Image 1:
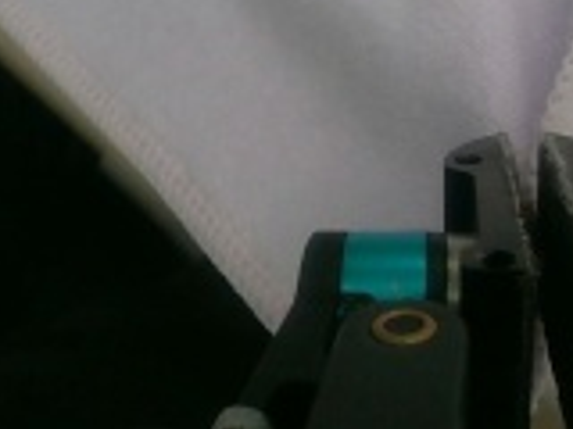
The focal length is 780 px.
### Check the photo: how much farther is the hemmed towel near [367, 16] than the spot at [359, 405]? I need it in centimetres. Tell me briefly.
By about 8.7 centimeters.

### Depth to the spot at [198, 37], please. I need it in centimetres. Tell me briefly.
Maybe 16.8 centimeters.

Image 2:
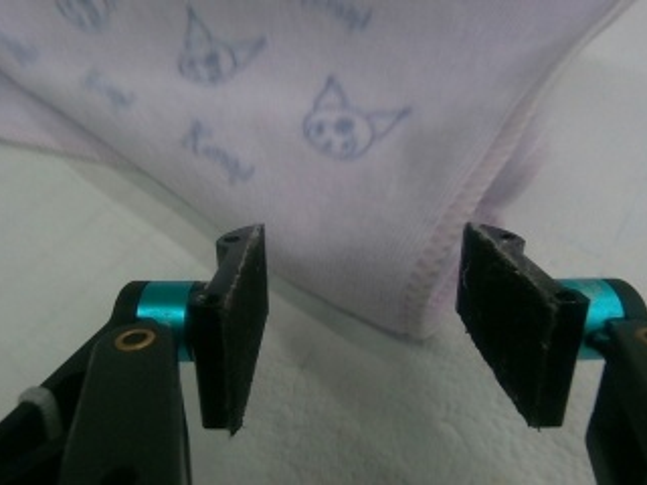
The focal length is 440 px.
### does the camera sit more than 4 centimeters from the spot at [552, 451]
yes

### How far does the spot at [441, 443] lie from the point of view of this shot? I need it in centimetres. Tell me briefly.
Maybe 10.4 centimeters.

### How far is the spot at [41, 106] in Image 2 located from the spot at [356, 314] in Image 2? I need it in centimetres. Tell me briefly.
I get 14.2 centimeters.

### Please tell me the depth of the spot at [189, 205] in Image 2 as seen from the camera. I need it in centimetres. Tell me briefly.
Looks like 13.1 centimeters.

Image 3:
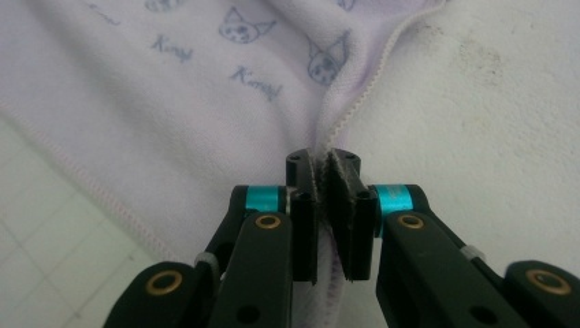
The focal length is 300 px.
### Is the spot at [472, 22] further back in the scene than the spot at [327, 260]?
yes

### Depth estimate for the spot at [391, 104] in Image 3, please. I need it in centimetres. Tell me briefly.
It's 13.1 centimeters away.

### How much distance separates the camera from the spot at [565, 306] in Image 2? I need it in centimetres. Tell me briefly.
Maybe 6.7 centimeters.

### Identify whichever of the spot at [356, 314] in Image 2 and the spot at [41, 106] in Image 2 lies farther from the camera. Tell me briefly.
The spot at [41, 106] in Image 2, it's more distant.

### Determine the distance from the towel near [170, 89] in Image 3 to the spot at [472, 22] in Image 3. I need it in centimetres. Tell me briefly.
Approximately 15.3 centimeters.

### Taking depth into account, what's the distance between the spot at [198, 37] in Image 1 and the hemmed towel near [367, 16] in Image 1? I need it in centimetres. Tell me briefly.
I get 3.8 centimeters.

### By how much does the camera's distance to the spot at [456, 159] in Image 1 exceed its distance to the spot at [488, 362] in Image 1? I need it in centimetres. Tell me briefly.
By about 2.3 centimeters.

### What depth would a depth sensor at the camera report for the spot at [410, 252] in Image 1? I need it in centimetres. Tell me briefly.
Maybe 8.4 centimeters.

